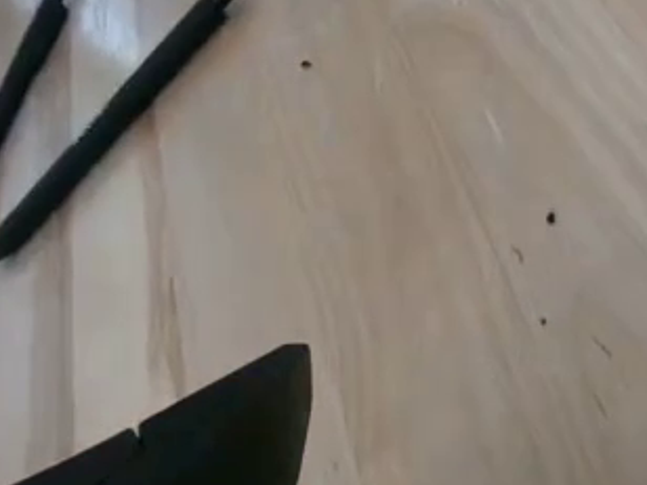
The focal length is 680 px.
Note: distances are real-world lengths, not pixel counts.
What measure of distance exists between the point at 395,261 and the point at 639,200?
5.7 cm

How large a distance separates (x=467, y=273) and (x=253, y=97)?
106 mm

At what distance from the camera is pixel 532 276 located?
0.434 feet

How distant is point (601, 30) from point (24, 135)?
0.26 m

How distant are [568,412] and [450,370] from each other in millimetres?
27

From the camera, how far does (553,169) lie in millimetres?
138

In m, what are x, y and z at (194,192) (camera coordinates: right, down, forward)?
(-0.038, -0.015, 0.221)

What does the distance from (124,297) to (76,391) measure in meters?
0.03

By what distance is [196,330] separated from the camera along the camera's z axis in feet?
0.64

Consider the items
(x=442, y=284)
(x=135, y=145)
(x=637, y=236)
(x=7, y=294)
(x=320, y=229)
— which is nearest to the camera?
(x=637, y=236)

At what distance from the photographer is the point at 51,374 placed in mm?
235

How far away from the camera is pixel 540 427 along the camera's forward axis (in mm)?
120

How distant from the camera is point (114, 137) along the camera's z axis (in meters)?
0.26

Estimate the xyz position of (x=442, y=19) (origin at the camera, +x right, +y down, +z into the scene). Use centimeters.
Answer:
(3.2, -5.9, 17.7)

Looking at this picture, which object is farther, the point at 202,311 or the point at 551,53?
the point at 202,311

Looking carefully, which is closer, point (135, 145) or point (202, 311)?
point (202, 311)

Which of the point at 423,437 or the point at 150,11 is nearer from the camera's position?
the point at 423,437

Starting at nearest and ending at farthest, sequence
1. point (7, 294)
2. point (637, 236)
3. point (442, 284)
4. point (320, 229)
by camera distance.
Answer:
point (637, 236), point (442, 284), point (320, 229), point (7, 294)

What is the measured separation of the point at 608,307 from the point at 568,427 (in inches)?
0.92

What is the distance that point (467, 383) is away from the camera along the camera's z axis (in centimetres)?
13.3

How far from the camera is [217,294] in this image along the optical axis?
19.5 centimetres

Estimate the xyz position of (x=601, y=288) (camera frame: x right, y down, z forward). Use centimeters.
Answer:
(5.2, 0.9, 12.1)

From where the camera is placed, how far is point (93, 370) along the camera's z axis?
0.724ft
